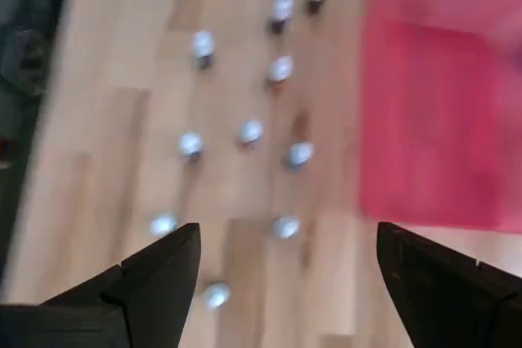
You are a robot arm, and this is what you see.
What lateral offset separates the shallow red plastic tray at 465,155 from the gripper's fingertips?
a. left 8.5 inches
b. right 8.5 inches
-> b
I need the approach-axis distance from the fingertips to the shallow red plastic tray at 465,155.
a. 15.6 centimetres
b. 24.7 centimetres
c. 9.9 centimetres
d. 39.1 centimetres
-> b
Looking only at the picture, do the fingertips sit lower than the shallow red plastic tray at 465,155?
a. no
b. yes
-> b
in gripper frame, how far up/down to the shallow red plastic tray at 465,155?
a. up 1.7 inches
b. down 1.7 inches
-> b
